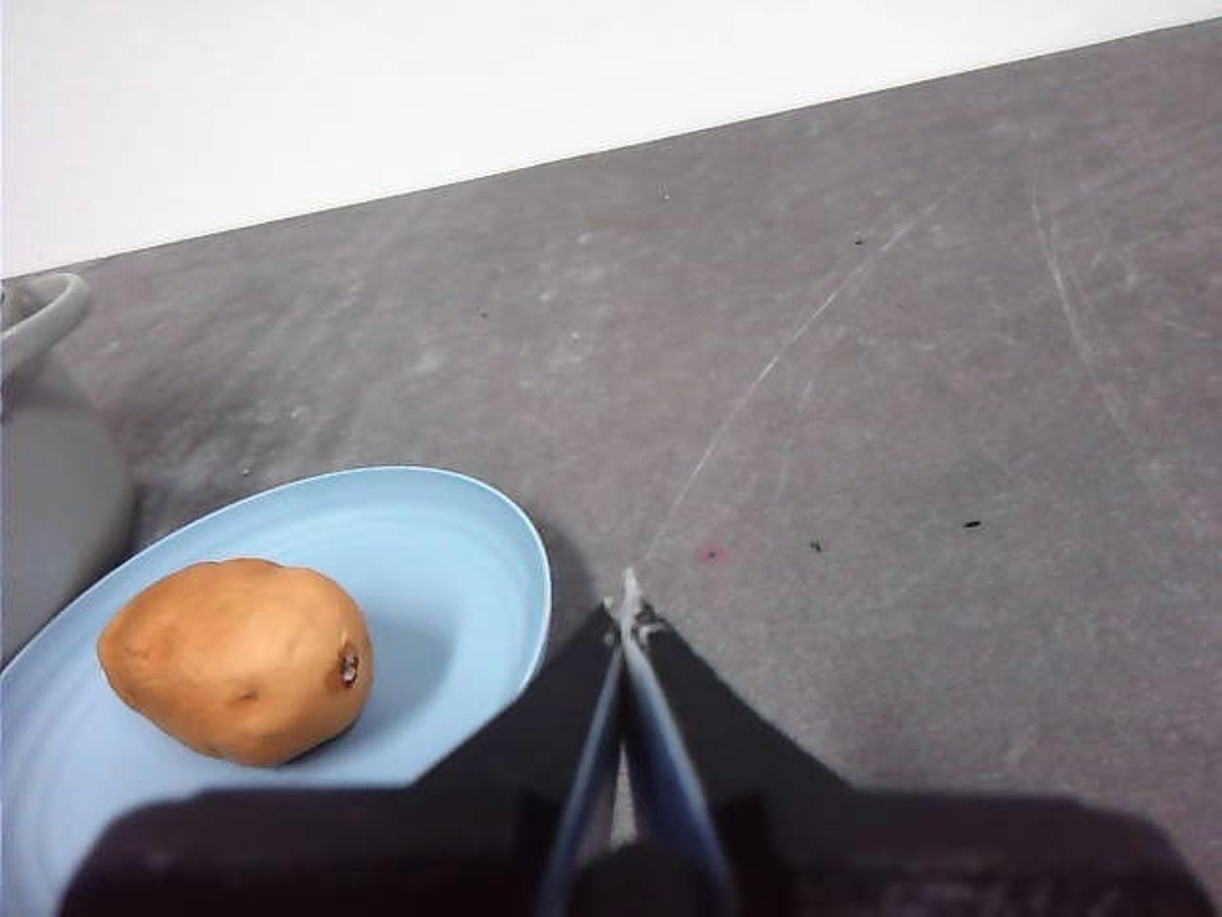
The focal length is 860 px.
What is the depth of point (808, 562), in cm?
29.7
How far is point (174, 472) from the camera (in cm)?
44.5
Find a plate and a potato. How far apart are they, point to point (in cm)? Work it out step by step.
Plate: pixel (447, 554), depth ~ 33.1 cm
Potato: pixel (237, 656), depth ~ 23.9 cm
Difference in the image plane ~ 4.2 cm
Depth difference = 33.1 - 23.9 = 9.2 cm
Distance = sqrt(difference in the image plane**2 + depth difference**2) = sqrt(4.2**2 + 9.2**2) = 10.1 cm
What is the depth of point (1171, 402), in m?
0.321
